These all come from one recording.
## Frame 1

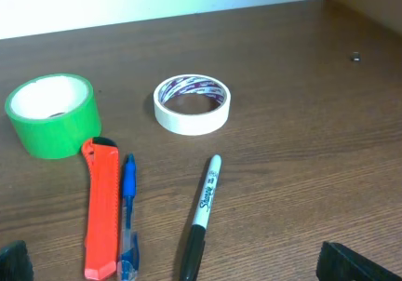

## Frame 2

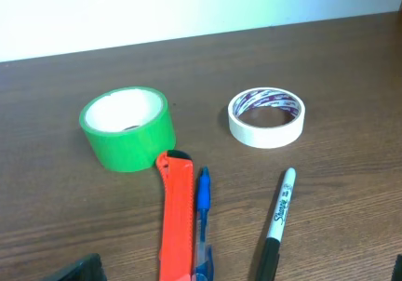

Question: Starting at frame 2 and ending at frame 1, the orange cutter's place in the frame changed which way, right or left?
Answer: left

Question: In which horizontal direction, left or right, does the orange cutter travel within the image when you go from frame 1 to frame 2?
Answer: right

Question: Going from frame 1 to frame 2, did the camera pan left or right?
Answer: left

